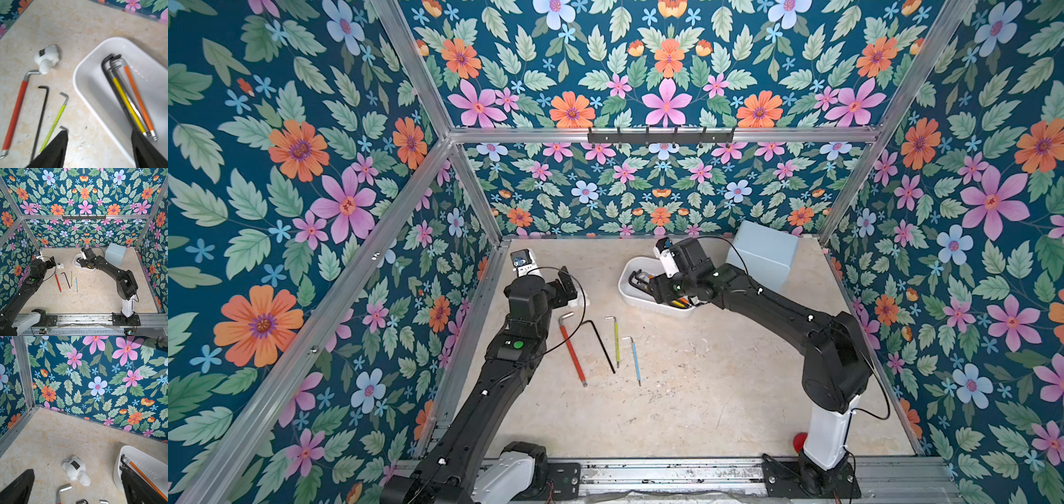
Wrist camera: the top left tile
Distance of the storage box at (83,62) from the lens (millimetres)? Approximately 223 millimetres
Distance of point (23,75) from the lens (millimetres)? Approximately 342 millimetres
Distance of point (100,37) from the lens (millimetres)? Approximately 305 millimetres
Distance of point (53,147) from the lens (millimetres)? Approximately 73 millimetres
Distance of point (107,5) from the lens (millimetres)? Approximately 335 millimetres
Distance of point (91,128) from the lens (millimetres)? Approximately 241 millimetres
